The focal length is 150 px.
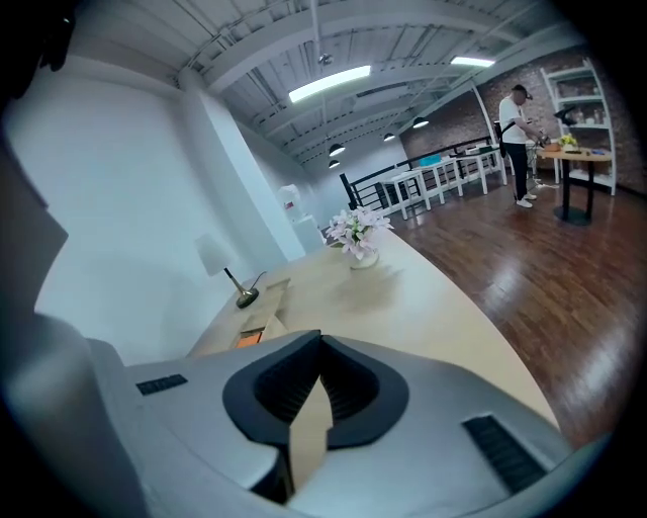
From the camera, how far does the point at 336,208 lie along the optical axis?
16.894 ft

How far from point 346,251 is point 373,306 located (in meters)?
0.19

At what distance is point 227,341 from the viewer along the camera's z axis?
483 mm

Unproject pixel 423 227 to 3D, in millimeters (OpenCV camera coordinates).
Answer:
(1409, -425, 1892)

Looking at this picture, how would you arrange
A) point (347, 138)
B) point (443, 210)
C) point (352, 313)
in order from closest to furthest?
point (352, 313), point (443, 210), point (347, 138)

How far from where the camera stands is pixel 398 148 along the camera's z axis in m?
4.31

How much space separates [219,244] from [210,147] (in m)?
0.99

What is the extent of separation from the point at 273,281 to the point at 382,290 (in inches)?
23.05

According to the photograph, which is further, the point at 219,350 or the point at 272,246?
the point at 272,246

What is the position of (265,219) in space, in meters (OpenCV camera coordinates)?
(-0.465, -0.316, 1.193)

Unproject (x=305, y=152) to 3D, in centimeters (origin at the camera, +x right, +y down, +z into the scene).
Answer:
(-54.2, -350.8, 450.0)

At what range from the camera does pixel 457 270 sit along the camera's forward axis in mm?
1048

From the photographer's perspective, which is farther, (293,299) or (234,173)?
(234,173)

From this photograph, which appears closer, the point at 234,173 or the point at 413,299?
the point at 413,299

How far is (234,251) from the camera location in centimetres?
107.4

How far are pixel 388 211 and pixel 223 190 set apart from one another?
2961 millimetres

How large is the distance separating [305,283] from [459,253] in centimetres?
149.7

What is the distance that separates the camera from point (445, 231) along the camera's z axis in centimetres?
156.5

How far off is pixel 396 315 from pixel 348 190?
13.263 ft

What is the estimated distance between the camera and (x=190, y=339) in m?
0.54

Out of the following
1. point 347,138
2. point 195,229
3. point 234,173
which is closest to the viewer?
point 195,229

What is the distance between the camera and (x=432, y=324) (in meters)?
0.24

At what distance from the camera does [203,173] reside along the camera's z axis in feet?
3.13
